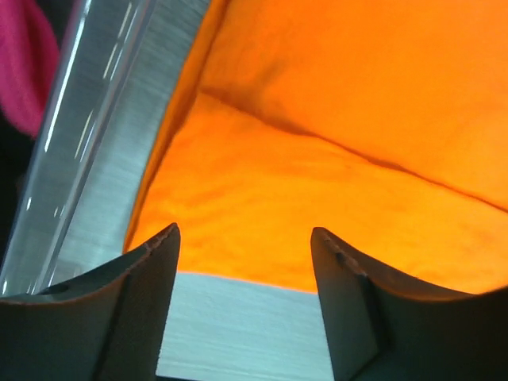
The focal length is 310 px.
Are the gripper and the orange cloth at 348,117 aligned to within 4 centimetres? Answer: No
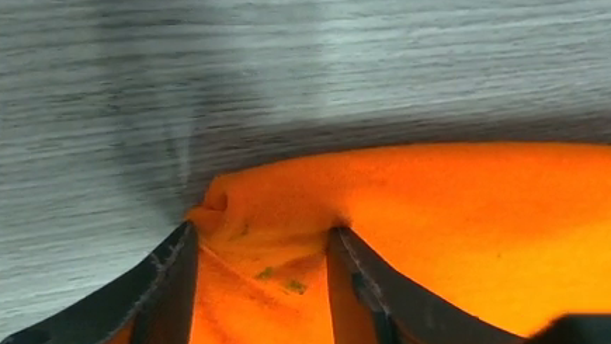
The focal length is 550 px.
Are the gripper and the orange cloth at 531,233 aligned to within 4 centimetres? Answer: No
